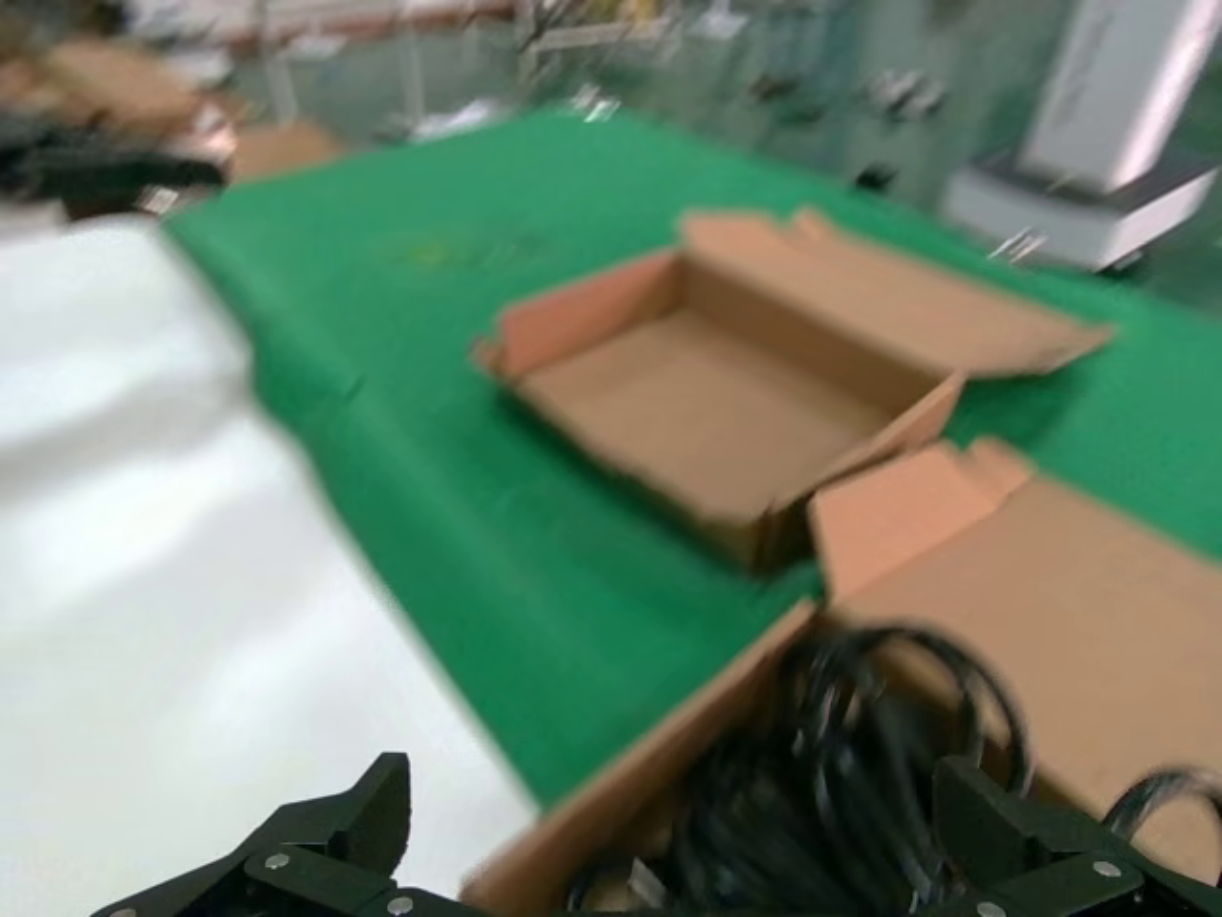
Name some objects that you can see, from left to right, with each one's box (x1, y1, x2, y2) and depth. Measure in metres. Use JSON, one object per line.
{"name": "open cardboard box", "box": [40, 38, 204, 136], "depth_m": 1.607}
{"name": "open cardboard box", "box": [462, 443, 1222, 917], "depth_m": 0.338}
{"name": "open cardboard box", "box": [477, 212, 1109, 571], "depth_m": 0.556}
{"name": "black cable bundle", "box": [664, 627, 1033, 917], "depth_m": 0.278}
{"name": "white machine", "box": [943, 0, 1222, 271], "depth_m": 2.158}

